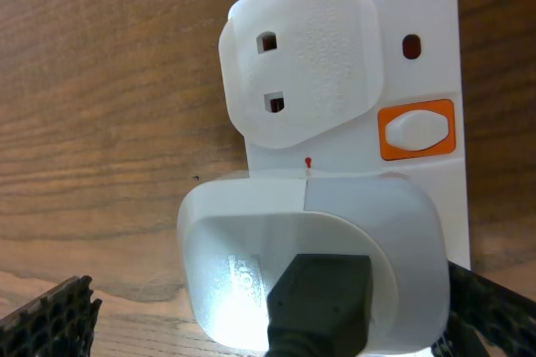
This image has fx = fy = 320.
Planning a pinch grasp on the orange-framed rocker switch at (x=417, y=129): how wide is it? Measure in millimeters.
21 mm
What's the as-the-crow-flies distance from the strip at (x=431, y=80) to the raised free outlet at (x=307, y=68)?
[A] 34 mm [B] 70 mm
A
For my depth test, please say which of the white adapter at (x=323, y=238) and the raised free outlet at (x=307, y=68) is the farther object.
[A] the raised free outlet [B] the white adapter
A
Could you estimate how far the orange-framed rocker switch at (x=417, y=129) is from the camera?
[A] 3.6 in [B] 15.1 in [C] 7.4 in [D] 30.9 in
A
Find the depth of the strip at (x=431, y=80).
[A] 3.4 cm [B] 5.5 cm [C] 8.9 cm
C
